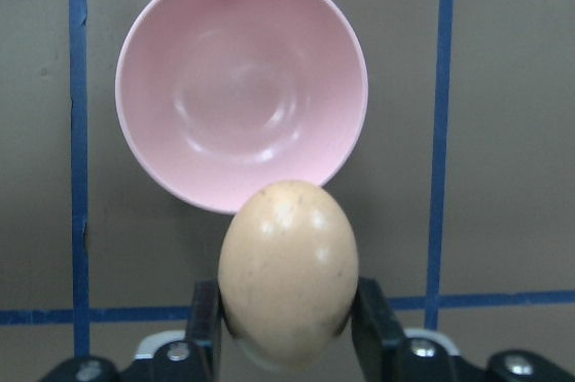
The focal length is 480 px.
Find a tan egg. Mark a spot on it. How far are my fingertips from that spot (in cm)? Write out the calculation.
Where the fingertips would meet: pixel (285, 307), depth ≈ 16.0 cm
Tan egg: pixel (288, 264), depth ≈ 13.4 cm
Ahead = object depth − fingertip depth = 13.4 − 16.0 = -2.6 cm
Right of the fingertips ≈ -0.1 cm
Down from the fingertips ≈ -2.2 cm
Straight-line distance = √(ahead² + right² + down²) = √((-2.6)² + (-0.1)² + (-2.2)²) = 3.4 cm
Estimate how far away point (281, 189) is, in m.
0.152
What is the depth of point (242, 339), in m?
0.139
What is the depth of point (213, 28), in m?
0.290
